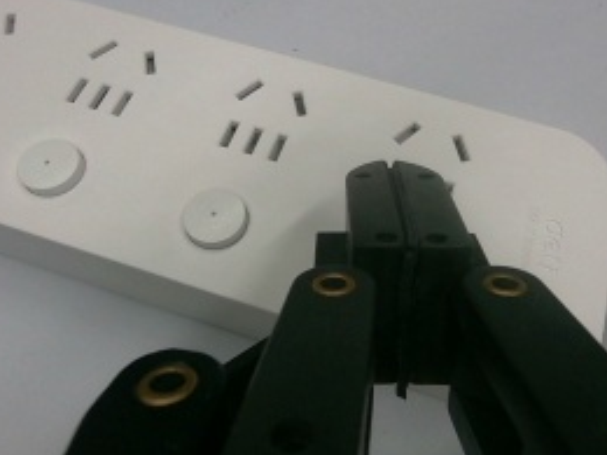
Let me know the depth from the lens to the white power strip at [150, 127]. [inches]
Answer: About 5.2in
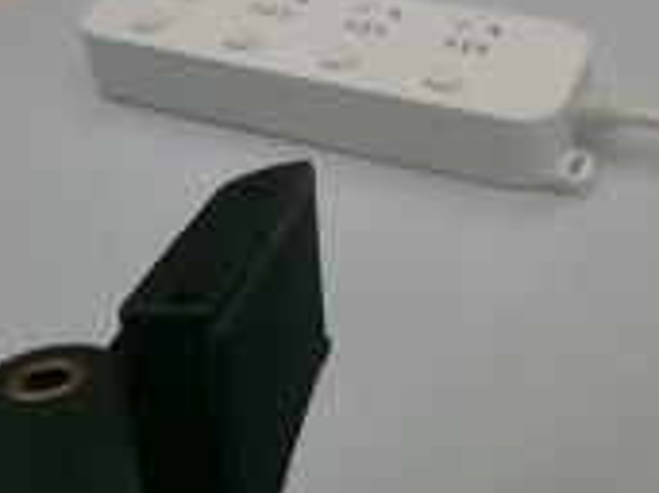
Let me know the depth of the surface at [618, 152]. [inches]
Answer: About 12.2in
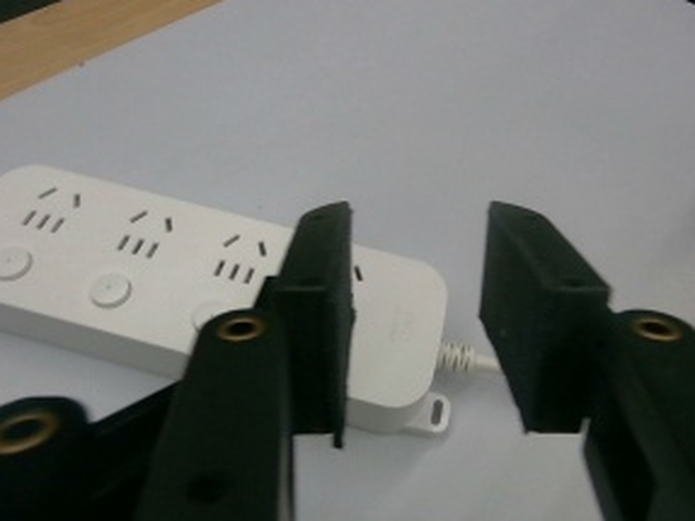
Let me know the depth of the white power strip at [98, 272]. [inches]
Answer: About 8.6in
